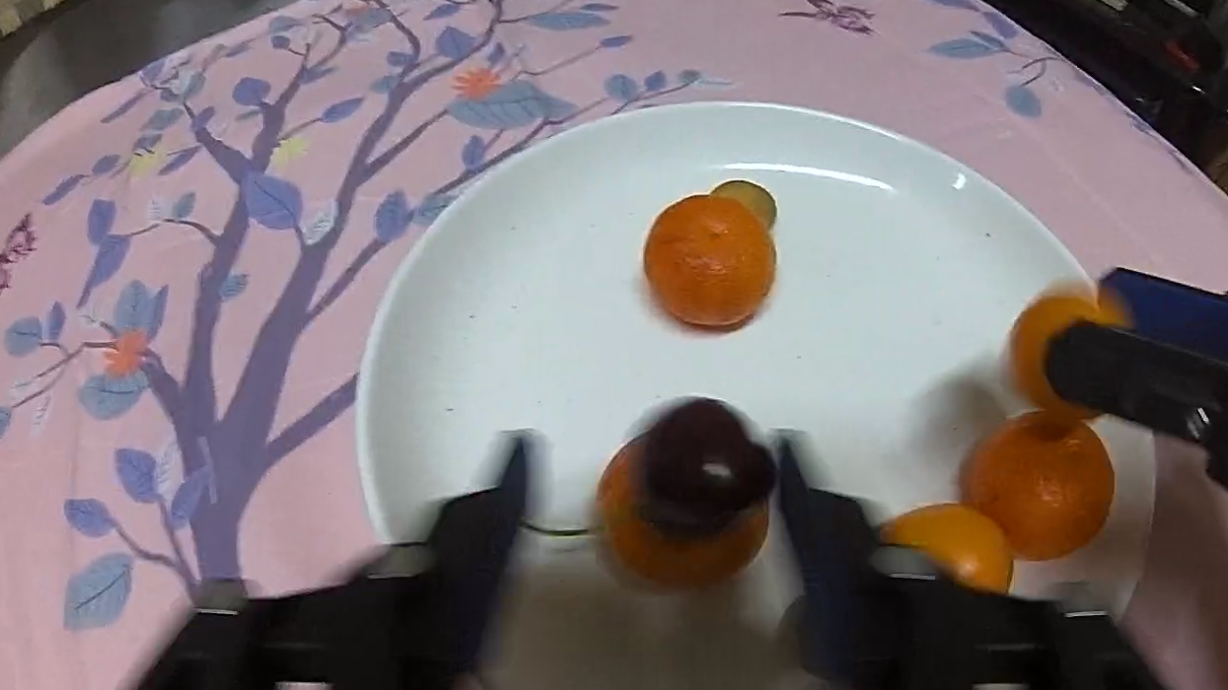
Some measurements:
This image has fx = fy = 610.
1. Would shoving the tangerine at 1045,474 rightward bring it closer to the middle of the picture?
no
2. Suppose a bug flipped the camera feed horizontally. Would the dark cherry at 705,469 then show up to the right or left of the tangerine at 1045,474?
right
